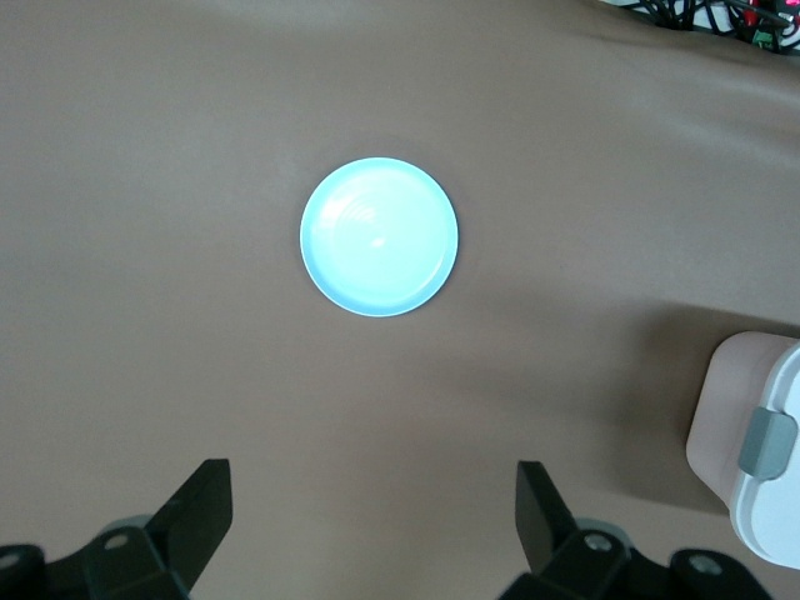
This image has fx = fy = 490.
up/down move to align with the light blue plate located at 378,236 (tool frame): up by 0.107 m
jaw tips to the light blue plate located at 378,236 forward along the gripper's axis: 0.431 m
